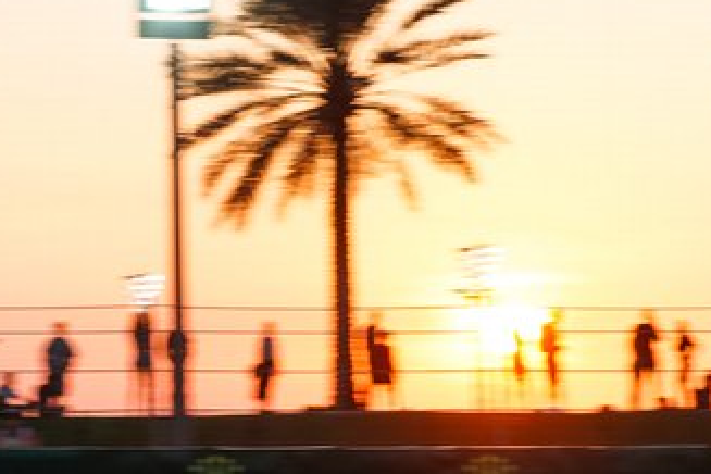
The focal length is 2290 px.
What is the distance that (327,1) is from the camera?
3369 cm

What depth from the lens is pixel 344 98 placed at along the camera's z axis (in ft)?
112

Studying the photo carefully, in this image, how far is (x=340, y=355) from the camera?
107 ft

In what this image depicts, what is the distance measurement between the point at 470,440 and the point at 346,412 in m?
1.68

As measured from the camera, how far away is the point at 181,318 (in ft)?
74.7

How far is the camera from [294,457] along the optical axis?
19.7 meters

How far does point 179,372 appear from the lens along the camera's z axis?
23006 mm

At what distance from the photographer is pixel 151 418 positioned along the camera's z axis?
27.1m

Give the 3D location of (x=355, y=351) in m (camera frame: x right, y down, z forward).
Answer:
(0.00, 1.61, 32.18)

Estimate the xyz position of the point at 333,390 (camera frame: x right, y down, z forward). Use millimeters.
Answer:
(-294, 2083, 31055)

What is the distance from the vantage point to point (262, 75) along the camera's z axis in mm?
34153

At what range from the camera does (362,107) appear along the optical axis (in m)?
34.3

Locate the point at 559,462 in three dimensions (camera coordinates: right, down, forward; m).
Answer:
(1.76, 1.94, 19.79)
